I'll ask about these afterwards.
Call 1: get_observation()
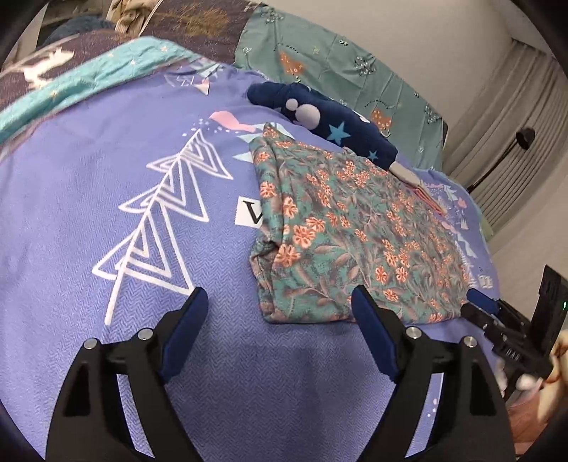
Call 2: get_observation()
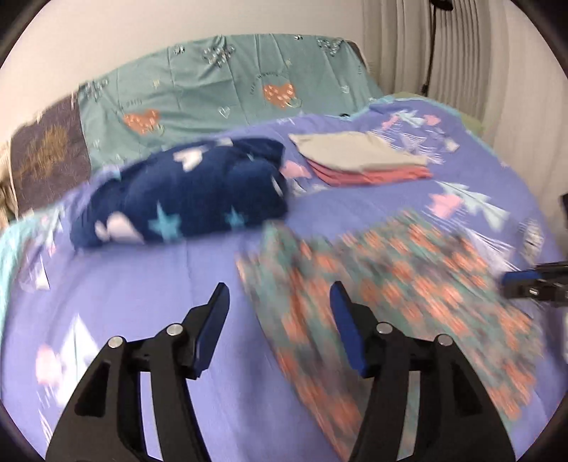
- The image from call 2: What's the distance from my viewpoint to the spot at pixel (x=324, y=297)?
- about 0.154 m
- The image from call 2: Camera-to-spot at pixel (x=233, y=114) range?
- about 0.768 m
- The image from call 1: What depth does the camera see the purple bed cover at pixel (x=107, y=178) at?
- about 0.150 m
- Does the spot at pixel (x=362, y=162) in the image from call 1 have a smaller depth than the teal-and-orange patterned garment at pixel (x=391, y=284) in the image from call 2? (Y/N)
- N
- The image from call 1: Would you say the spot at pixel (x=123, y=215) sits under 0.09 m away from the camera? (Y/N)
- N
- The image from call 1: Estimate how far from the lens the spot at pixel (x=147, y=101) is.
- about 0.268 m
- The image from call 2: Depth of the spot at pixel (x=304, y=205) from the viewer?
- about 0.288 m
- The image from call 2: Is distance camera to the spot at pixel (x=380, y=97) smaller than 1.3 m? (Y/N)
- Y
